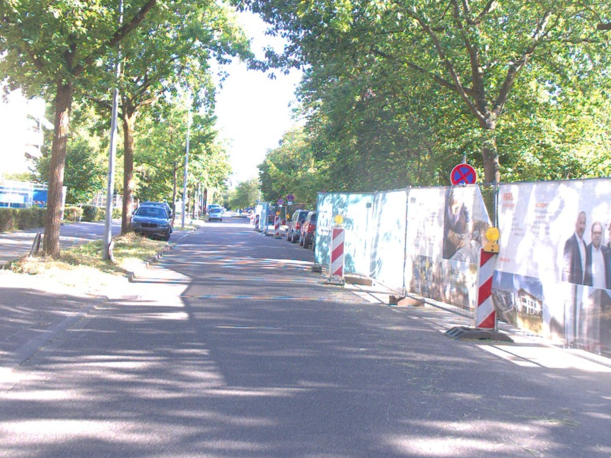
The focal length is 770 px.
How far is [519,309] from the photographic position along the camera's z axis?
997 cm

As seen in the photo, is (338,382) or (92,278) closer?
(338,382)

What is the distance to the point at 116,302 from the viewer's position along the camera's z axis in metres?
12.4

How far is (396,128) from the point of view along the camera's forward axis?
37622 millimetres

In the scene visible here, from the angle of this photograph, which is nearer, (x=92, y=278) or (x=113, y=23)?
(x=92, y=278)

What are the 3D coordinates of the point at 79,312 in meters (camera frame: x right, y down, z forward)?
(-3.25, 1.14, 10.96)

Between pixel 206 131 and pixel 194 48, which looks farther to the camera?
pixel 206 131

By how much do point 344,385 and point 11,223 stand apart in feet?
86.0

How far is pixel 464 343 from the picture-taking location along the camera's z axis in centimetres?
965

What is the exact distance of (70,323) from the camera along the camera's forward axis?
9996 mm

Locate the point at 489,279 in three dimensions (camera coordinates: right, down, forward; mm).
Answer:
(2436, 639, 10333)

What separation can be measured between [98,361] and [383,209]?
9.24m

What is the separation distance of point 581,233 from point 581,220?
0.13m

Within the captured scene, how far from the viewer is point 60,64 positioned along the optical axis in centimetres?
1518

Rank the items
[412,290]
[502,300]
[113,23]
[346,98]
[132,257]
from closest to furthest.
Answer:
1. [502,300]
2. [412,290]
3. [113,23]
4. [132,257]
5. [346,98]

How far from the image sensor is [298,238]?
3833 centimetres

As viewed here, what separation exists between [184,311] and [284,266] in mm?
9402

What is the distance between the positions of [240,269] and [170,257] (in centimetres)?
469

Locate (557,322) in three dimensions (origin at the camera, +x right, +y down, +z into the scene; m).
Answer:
(2.81, 0.99, 8.75)

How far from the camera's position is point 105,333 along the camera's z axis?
934 centimetres

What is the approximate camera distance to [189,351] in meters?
8.39

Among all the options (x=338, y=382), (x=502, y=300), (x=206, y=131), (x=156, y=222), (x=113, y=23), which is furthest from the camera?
(x=206, y=131)

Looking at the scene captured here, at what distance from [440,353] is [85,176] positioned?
44.7 metres
